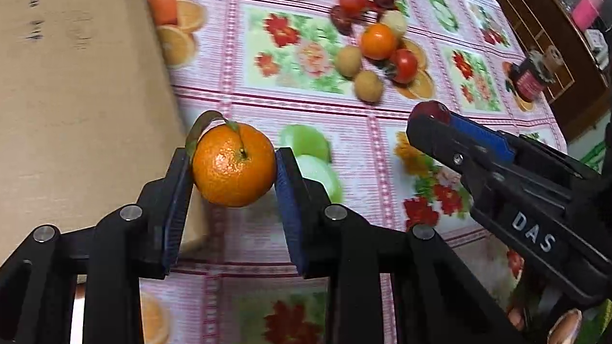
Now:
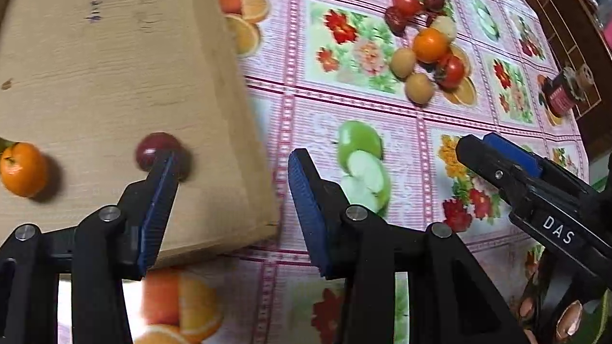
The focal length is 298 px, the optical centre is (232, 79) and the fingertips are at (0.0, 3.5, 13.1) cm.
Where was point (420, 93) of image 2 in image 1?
[369, 91]
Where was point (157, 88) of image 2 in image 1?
[91, 103]
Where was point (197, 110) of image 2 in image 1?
[128, 124]
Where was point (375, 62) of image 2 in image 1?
[319, 63]
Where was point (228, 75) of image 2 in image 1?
[158, 87]
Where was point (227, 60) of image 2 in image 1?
[156, 72]
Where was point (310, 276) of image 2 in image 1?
[257, 289]
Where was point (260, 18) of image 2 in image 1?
[196, 27]
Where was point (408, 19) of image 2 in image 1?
[354, 16]
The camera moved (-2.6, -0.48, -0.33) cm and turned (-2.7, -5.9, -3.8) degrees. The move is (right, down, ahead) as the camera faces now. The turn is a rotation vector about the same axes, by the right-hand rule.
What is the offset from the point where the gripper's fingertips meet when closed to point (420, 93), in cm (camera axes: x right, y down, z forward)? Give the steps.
Same point in image 1: (369, 91)
Lens distortion: too large to triangulate
Depth by eye ~ 21.6 cm
Right of the camera ~ 15.9 cm
Down from the camera ~ 1.2 cm
Offset = (right, down, depth) - fingertips = (15.9, 1.2, 21.6) - (0.0, 3.5, 13.1) = (15.9, -2.3, 8.5) cm
Would the fingertips close on that exact spot? no
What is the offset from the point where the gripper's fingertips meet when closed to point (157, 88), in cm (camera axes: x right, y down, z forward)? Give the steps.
Same point in image 1: (91, 103)
Lens distortion: too large to triangulate
Depth by eye ~ 20.8 cm
Right of the camera = (x - centre x) * depth / focal length = (157 - 232) * 20.8 / 298 = -5.2 cm
Down from the camera = (y - centre y) * depth / focal length = (88 - 79) * 20.8 / 298 = 0.6 cm
Offset = (right, down, depth) - fingertips = (-5.2, 0.6, 20.8) - (0.0, 3.5, 13.1) = (-5.2, -2.9, 7.7) cm
Would the fingertips close on that exact spot? no
